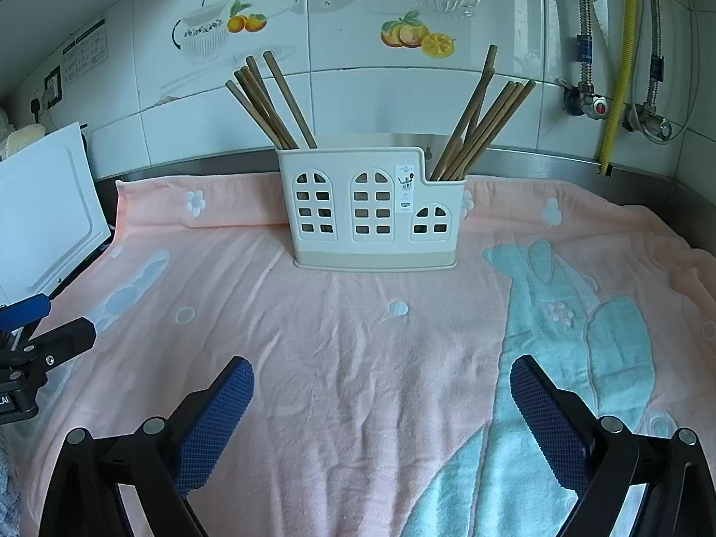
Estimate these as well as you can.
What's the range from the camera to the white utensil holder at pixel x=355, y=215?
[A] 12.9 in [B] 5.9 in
A
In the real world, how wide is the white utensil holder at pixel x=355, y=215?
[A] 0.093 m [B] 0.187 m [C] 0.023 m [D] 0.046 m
B
